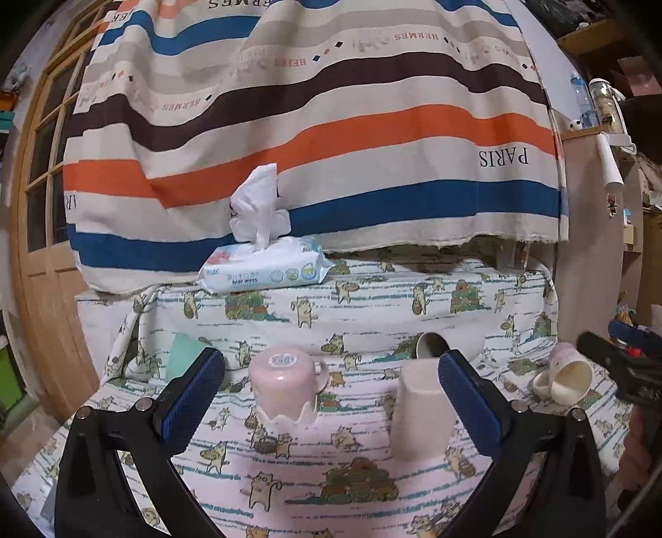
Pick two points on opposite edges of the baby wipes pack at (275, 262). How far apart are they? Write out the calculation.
Real size ≈ 20.3 cm
Edge pixels: (200, 270), (326, 257)
Apparent size = √((326 - 200)² + (270 - 257)²) = 127 px
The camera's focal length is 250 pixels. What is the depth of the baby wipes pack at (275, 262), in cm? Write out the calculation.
Depth = focal length × real size / apparent size = 250 × 20.3 / 127 = 40.0 cm
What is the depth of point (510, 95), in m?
0.31
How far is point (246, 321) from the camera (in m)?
0.41
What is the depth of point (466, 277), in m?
0.44
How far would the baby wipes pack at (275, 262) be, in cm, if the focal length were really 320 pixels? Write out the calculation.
Depth = focal length × real size / apparent size = 320 × 20.3 / 127 = 51.1 cm
